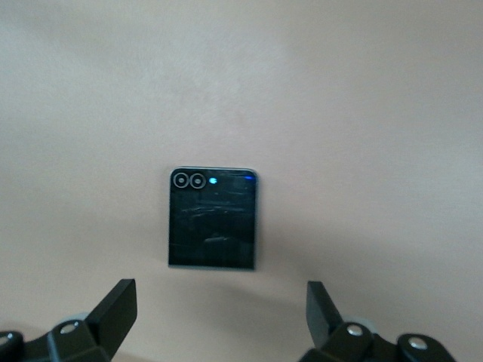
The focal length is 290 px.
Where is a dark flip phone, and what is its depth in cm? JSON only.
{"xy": [212, 218], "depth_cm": 24.6}
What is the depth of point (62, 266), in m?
0.26
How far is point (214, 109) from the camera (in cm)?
24.5
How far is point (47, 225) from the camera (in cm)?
25.8
